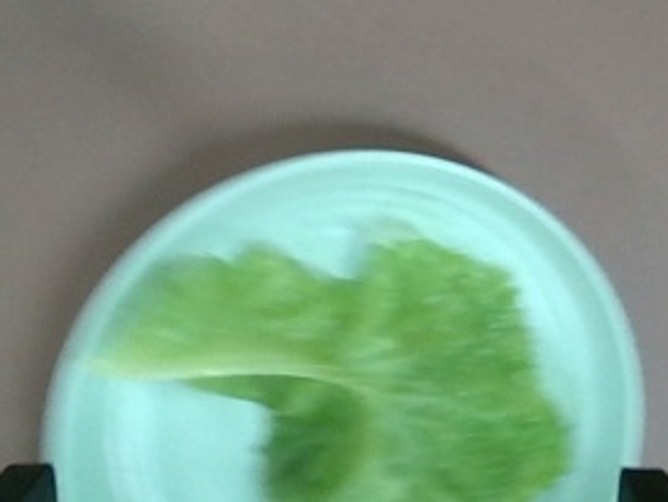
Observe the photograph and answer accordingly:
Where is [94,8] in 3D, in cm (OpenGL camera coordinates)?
(-7.7, 7.9, -30.6)

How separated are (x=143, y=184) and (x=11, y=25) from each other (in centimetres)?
6.6

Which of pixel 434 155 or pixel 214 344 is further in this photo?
pixel 434 155

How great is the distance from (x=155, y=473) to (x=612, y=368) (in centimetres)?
16.4

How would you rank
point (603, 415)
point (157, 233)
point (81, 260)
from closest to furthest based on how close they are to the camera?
point (157, 233) → point (81, 260) → point (603, 415)

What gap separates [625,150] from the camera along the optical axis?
343 mm

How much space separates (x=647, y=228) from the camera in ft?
1.153

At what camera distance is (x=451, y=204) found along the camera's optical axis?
324mm

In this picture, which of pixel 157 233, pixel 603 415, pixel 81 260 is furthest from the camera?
pixel 603 415

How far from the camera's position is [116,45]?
310 millimetres

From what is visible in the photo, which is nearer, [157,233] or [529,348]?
[157,233]

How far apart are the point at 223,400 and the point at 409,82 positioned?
12.7 cm

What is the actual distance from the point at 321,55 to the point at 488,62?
59 millimetres

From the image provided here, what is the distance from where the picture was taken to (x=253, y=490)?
1.130 ft

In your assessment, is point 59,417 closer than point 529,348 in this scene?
Yes

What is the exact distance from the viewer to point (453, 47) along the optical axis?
32.6 cm

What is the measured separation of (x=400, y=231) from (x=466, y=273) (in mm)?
28

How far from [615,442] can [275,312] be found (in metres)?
0.135

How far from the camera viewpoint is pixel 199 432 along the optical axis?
0.336 m

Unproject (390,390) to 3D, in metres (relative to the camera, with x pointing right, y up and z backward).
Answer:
(0.019, -0.046, -0.325)

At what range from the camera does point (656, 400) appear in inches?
14.48

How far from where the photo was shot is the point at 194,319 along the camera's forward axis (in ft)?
1.029

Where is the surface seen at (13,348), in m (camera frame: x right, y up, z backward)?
(-0.106, -0.032, -0.327)
